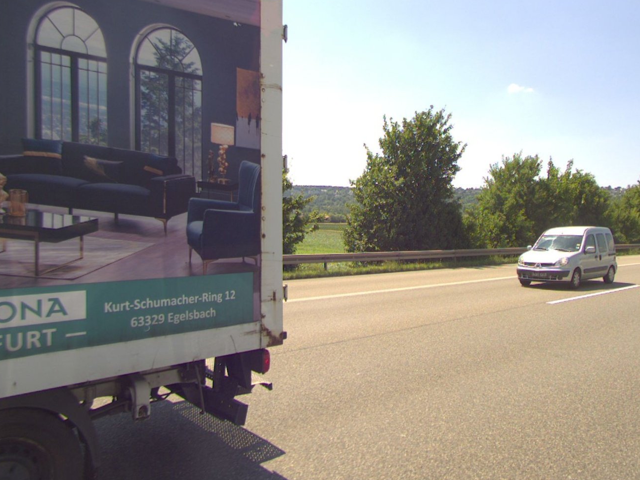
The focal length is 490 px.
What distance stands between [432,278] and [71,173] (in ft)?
48.2

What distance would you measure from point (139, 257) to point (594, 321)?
819cm

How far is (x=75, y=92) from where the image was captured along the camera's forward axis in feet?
7.54

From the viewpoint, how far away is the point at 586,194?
3825 cm

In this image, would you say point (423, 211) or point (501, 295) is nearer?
point (501, 295)

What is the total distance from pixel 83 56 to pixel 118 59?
0.53 ft

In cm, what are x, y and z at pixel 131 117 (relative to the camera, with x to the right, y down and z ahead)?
(-95, -59, 246)

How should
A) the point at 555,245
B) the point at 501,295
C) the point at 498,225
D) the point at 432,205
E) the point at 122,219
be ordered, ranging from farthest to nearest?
the point at 498,225, the point at 432,205, the point at 555,245, the point at 501,295, the point at 122,219

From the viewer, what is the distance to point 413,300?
35.7 ft

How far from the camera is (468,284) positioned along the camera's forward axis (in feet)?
46.8

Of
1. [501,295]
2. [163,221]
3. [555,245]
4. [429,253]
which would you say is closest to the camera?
[163,221]

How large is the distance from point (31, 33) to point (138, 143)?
639mm

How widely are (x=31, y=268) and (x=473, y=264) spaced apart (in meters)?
22.3

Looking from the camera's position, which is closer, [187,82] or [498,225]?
[187,82]

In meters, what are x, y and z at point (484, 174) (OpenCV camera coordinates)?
(12.24, -4.68, 36.41)

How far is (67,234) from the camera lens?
229cm

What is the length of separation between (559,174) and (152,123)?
126 ft

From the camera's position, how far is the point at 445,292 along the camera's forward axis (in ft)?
40.8

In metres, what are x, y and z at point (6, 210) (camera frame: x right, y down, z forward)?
(-1.35, -0.12, 2.12)

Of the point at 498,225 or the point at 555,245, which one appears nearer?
the point at 555,245

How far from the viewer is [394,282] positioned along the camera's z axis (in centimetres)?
1481

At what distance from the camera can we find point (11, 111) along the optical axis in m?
2.12

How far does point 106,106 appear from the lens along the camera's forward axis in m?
2.40
